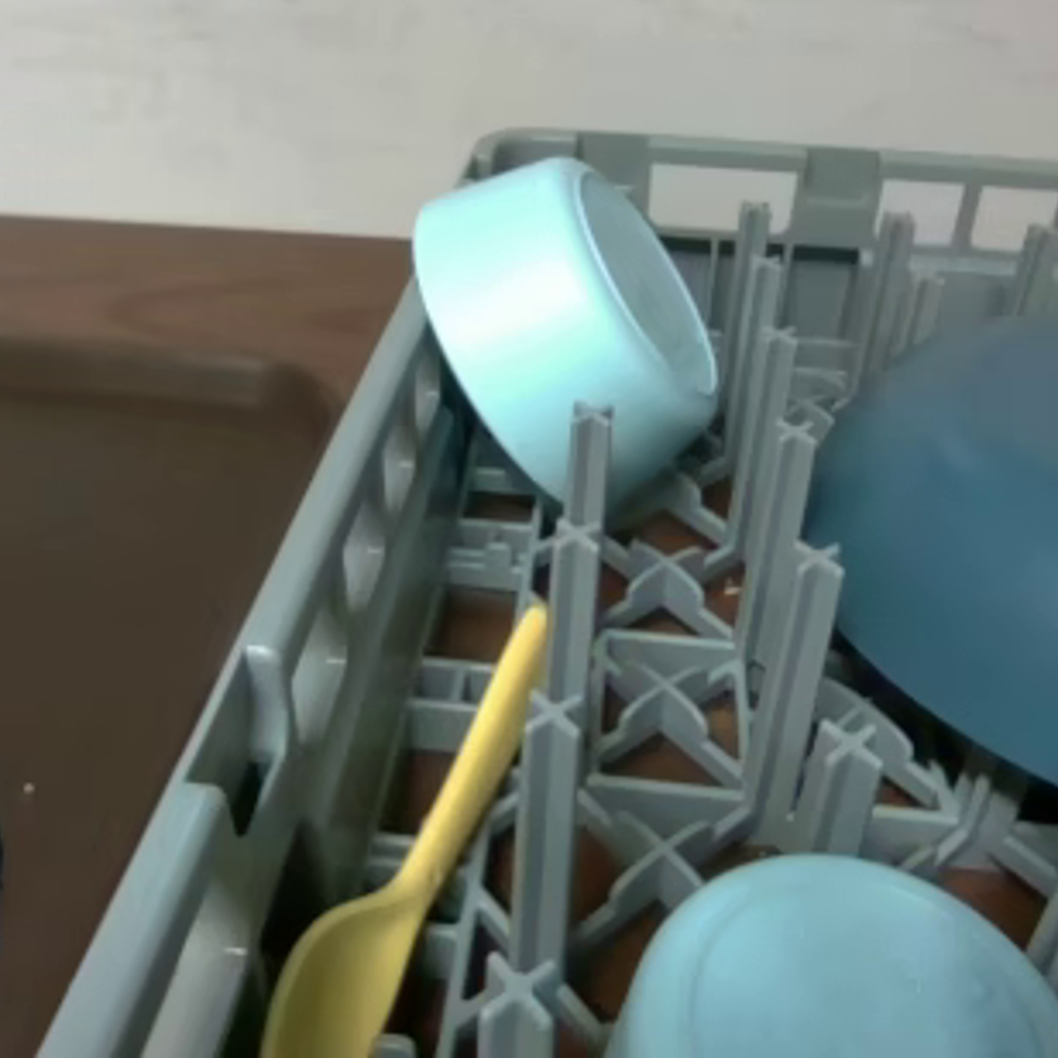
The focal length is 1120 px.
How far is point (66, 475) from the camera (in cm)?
41.4
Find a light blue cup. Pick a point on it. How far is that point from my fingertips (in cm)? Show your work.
Where the fingertips would meet: at (520, 844), depth ≈ 9.5 cm
Light blue cup: at (819, 956), depth ≈ 14.3 cm
Ahead = object depth − fingertip depth = 14.3 − 9.5 = 4.8 cm
Right of the fingertips ≈ 3.8 cm
Down from the fingertips ≈ 3.2 cm
Total distance = √(ahead² + right² + down²) = √(4.8² + 3.8² + 3.2²) = 6.9 cm
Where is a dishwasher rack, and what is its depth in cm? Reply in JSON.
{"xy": [705, 678], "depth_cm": 31.5}
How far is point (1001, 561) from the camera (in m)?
0.244
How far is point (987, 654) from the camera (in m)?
0.242
